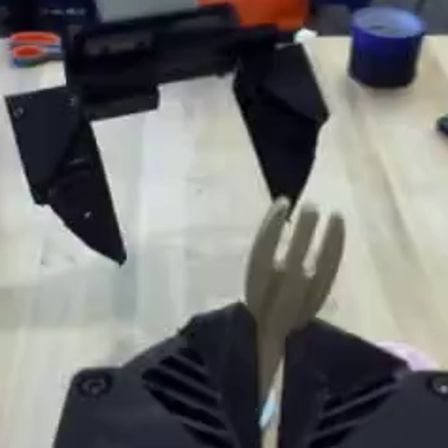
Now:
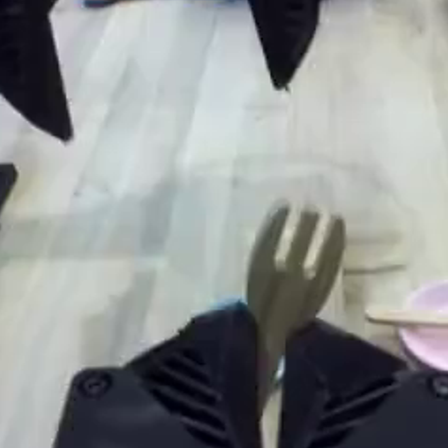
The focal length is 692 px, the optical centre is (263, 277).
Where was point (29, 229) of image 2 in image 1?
[5, 298]
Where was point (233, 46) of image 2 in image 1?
[167, 121]
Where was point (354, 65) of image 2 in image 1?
hidden
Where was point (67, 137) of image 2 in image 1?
[126, 260]
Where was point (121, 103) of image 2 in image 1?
hidden
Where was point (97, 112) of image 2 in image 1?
hidden
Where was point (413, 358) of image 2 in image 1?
hidden
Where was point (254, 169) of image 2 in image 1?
[204, 240]
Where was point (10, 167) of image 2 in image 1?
out of view
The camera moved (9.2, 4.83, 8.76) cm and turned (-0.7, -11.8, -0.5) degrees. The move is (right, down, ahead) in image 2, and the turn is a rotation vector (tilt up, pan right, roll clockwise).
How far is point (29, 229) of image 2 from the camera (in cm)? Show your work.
Same point in image 1: (5, 298)
Lens distortion: small
Corrected for the turn = (5, 298) rotated by (0.7, 11.8, 0.5) degrees = (158, 287)
Shift in x = 158 - 29 = 129 px
Pixels from centre = 158 - 263 = -105 px
Depth = (focal length × move right - pixels from centre × move ahead) / shift = (692 × 9.2 - (-105) × 8.76) / 129 = (6366.4 - (-919.8)) / 129 = 7286.2 / 129 = 56.5 cm
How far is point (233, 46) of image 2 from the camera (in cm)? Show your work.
Same point in image 1: (167, 121)
Lens distortion: small
Corrected for the turn = (167, 121) rotated by (0.7, 11.8, 0.5) degrees = (312, 113)
Shift in x = 312 - 233 = 79 px
Pixels from centre = 312 - 263 = 49 px
Depth = (focal length × move right - pixels from centre × move ahead) / shift = (692 × 9.2 - 49 × 8.76) / 79 = (6366.4 - 429.24) / 79 = 5937.16 / 79 = 75.2 cm
